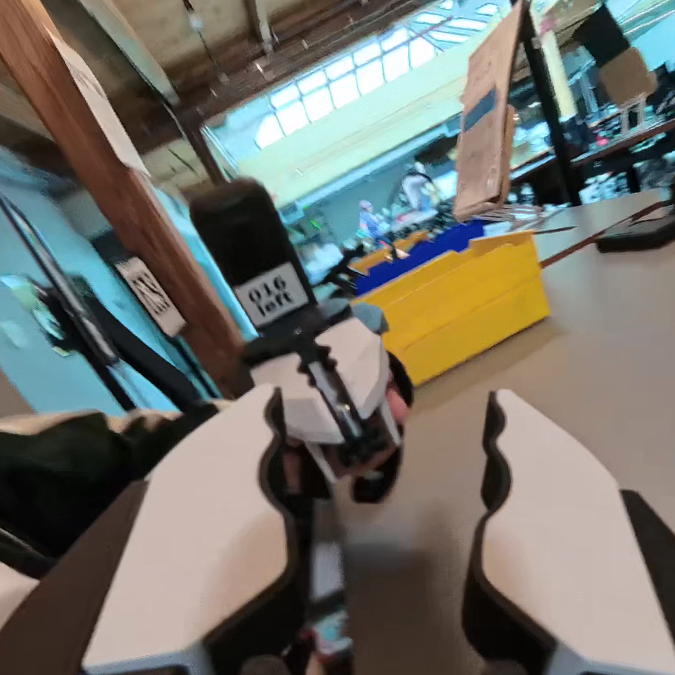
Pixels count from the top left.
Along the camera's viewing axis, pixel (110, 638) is 6 cm out.
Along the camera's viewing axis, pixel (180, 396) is 116 cm out.
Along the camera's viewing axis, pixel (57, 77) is 185 cm out.
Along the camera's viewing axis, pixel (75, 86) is 184 cm out.
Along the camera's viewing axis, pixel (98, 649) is 6 cm out.
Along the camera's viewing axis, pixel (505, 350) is 53 cm out.
